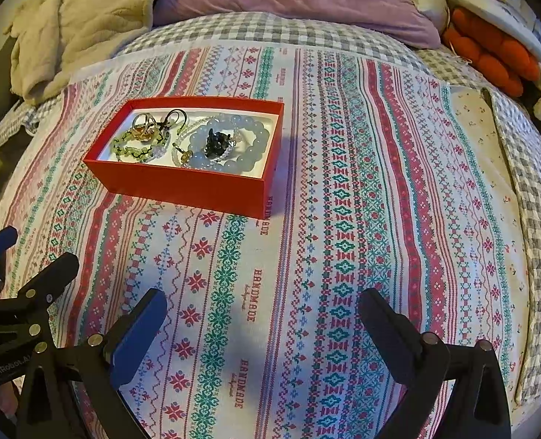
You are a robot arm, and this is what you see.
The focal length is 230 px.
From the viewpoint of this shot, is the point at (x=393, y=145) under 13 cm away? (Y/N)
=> N.
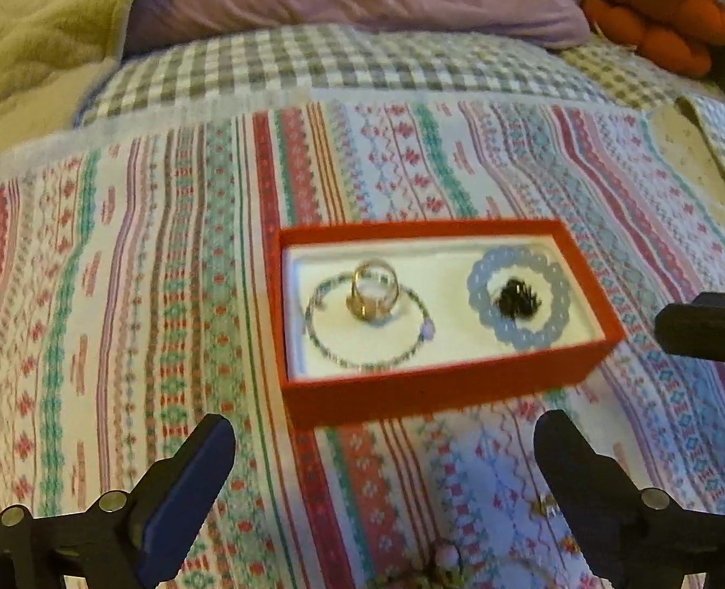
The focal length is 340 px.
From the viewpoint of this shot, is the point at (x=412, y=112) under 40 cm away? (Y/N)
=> Y.
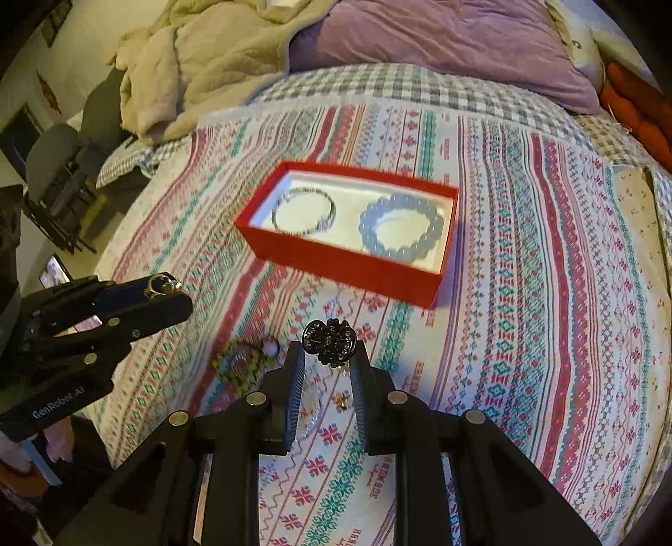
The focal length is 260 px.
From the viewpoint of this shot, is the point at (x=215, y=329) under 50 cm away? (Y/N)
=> Y.
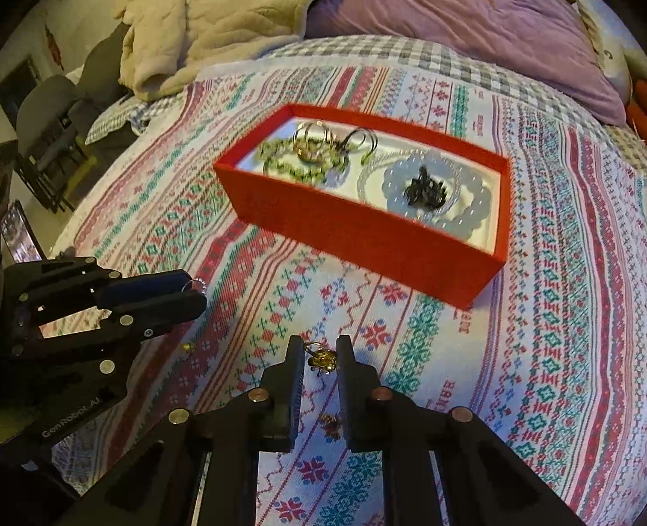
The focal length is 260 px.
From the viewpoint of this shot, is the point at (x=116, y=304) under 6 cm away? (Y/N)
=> N.
